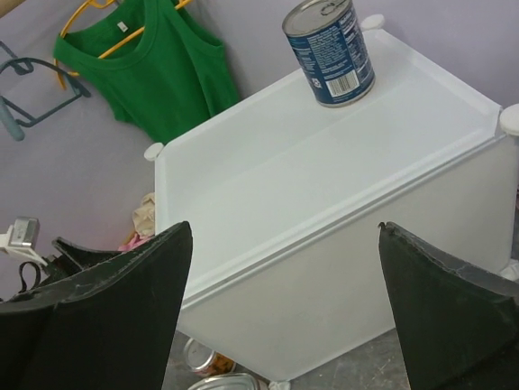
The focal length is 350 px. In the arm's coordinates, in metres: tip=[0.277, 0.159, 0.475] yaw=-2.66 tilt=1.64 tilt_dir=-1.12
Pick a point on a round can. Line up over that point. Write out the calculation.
Round can: at (321, 28)
Where the gripper would land: (372, 353)
Error right in the image ≈ 0.022 m (measured in the arm's xy plane; from this camera angle, the point appears left of the landing spot)
Error up in the image ≈ 0.297 m
Image right, in the arm's axes = (cos(yaw), sin(yaw)) = (cos(-2.66), sin(-2.66)) = (-0.886, -0.463)
Image up, in the arm's axes = (-sin(yaw), cos(yaw)) = (0.463, -0.886)
Move = error right × image right + error up × image up = 0.022 × (-0.886, -0.463) + 0.297 × (0.463, -0.886) = (0.118, -0.273) m
Goal = tip + move = (0.277, 0.159) + (0.118, -0.273) = (0.395, -0.114) m
Distance to move = √(0.118² + (-0.273)²) = 0.297 m
Lined up to begin with (within 0.02 m)? 0.297 ≥ 0.02, so no
